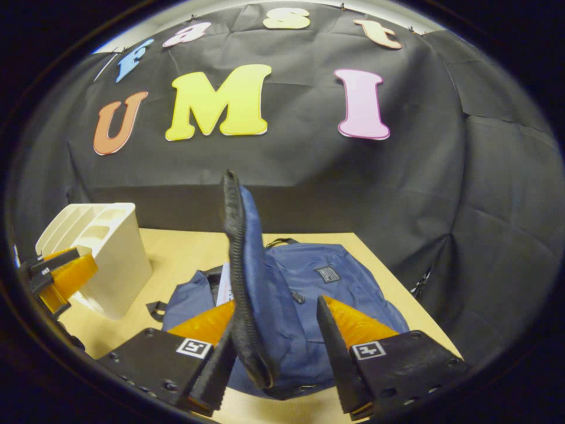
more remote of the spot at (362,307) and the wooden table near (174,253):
the wooden table near (174,253)
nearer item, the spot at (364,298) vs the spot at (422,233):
the spot at (364,298)
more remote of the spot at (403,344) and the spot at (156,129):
the spot at (156,129)
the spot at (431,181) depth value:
54.5 centimeters
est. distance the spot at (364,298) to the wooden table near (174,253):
49.8 centimeters
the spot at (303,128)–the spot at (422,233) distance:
61.4 centimeters
